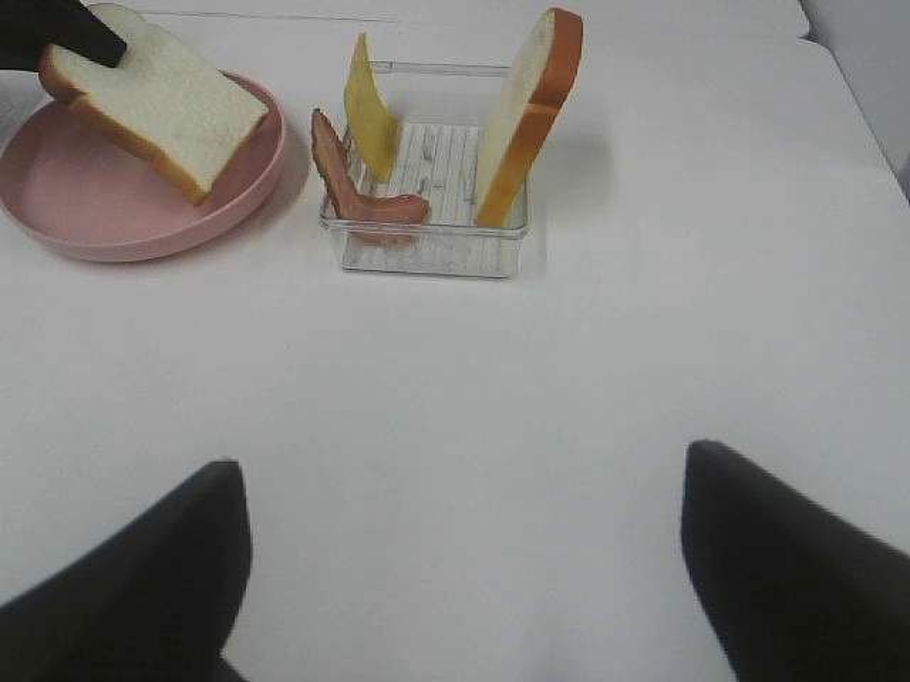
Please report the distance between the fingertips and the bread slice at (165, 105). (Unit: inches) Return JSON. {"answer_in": 17.4}
